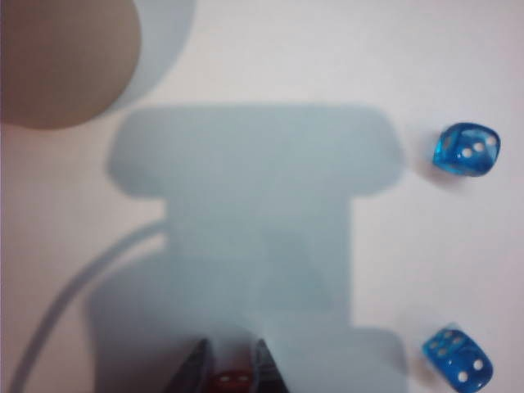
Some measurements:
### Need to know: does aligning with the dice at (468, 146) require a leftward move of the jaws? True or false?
False

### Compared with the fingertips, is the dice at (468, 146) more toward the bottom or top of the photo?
The dice at (468, 146) is nearer the top of the photo than the fingertips.

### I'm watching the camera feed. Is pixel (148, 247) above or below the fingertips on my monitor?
In the picture, pixel (148, 247) is above the fingertips.

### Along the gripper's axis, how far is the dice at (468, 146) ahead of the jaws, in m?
Around 0.031 m to go.

